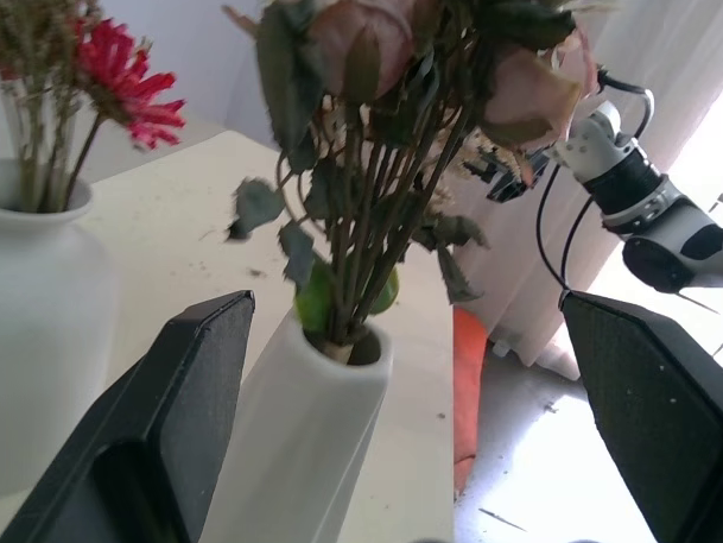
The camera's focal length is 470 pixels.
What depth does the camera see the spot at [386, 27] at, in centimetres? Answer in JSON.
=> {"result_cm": 11.4}
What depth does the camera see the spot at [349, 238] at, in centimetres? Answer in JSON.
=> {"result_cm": 16.1}
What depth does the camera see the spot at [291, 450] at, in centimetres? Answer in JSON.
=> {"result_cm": 16.8}
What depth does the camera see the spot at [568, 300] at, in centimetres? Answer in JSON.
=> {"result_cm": 10.2}
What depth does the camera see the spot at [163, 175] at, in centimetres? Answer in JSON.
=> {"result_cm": 54.0}
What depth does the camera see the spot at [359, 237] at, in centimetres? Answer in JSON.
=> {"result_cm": 15.8}
